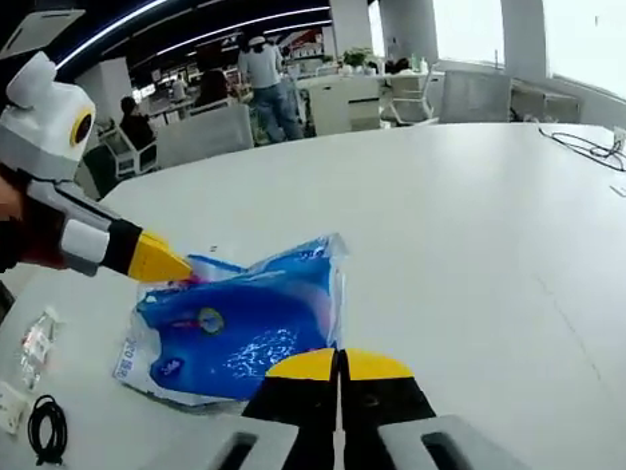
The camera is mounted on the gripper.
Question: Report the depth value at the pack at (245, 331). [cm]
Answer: 15.5

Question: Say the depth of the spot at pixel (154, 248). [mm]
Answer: 162

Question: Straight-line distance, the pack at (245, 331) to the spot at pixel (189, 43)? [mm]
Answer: 6345

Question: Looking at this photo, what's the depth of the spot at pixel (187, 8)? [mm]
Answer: 3585

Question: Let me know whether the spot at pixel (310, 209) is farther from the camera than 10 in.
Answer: yes

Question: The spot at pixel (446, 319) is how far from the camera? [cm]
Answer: 28.7

